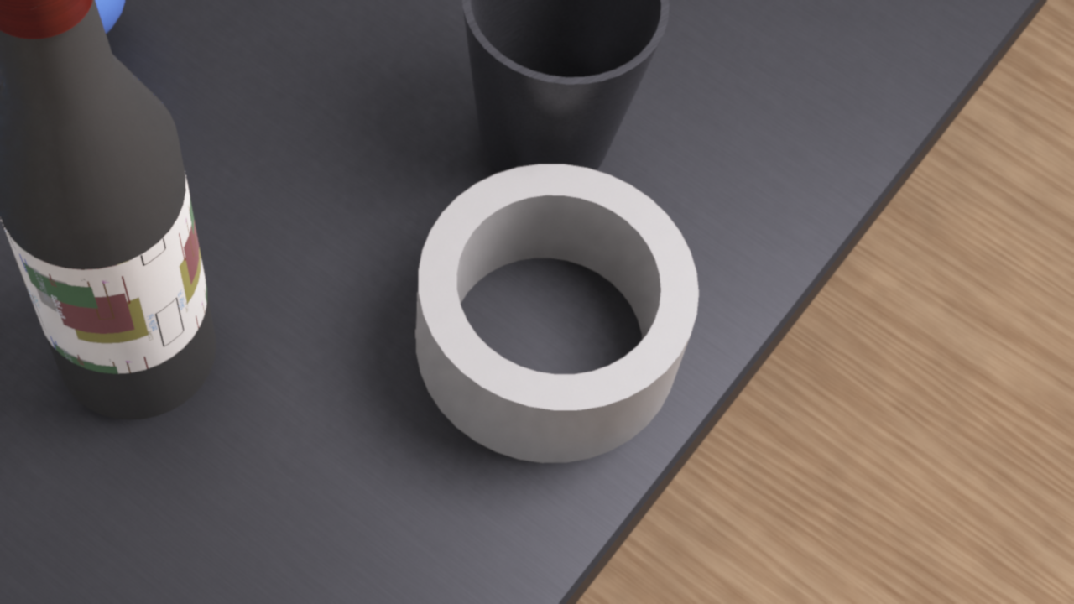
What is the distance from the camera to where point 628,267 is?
25.61 inches

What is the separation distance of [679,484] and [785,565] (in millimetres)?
110

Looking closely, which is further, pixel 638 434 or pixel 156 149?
pixel 638 434

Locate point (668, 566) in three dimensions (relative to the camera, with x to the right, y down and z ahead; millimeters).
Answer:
(107, 216, 1357)

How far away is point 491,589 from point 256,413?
0.112 meters

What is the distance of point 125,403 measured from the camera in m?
0.612

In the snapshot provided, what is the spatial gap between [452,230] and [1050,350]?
3.270ft

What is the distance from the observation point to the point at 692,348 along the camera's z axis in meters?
0.659

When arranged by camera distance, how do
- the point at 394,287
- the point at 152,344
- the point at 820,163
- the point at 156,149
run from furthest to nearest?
1. the point at 820,163
2. the point at 394,287
3. the point at 152,344
4. the point at 156,149

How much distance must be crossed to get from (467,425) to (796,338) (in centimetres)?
88.1

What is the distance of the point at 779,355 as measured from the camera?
145.9cm

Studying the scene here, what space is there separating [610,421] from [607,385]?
0.019 m

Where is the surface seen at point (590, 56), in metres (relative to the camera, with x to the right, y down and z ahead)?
(0.022, -0.102, 0.689)

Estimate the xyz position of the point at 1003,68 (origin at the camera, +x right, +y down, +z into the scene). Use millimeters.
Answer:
(459, -230, 1633)

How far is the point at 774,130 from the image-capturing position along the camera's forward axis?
2.339ft

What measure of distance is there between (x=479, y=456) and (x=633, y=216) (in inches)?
4.26

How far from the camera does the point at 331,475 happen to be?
2.036 ft

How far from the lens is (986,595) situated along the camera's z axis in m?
1.369

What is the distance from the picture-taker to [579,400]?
591 mm

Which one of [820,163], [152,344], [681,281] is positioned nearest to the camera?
[152,344]

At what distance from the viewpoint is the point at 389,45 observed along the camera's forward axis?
717mm
